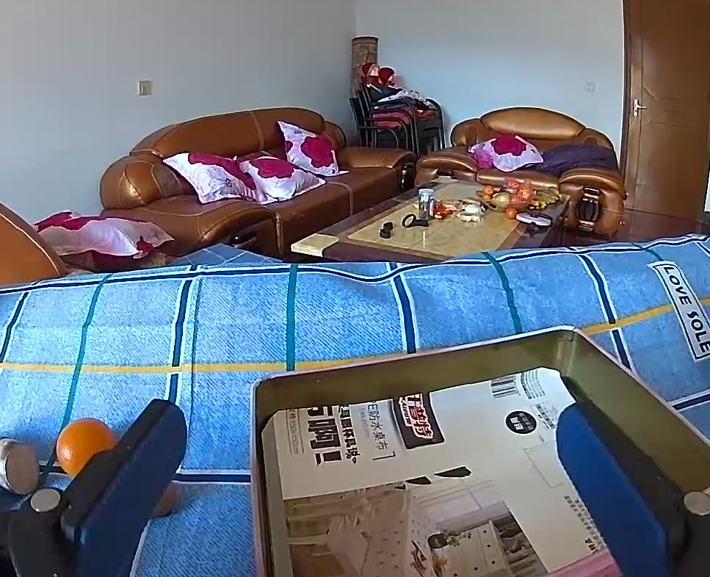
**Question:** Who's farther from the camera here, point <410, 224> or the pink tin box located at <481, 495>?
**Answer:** point <410, 224>

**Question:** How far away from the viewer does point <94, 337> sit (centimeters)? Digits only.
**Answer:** 29.2

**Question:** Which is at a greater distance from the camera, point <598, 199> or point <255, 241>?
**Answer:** point <598, 199>

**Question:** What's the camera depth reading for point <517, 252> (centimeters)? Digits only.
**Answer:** 35.5

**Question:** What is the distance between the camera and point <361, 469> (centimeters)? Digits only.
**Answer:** 23.1

